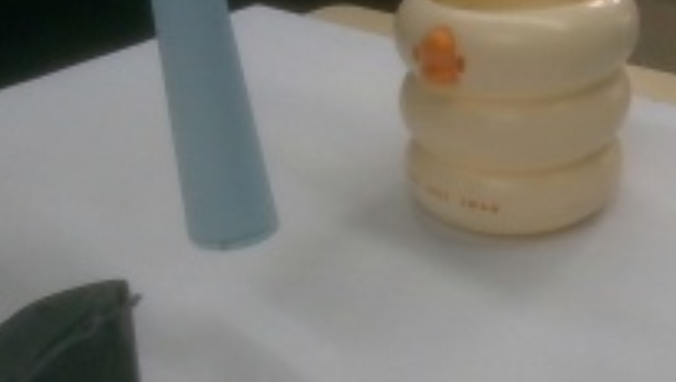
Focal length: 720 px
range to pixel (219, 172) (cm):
23
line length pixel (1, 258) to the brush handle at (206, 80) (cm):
18
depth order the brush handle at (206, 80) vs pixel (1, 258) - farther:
pixel (1, 258)
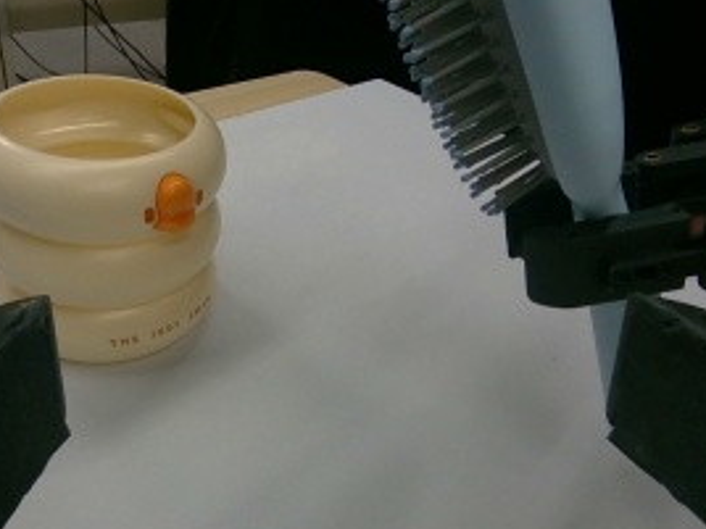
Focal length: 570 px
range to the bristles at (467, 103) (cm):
14
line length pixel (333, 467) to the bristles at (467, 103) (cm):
15
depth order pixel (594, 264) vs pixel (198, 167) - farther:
pixel (198, 167)
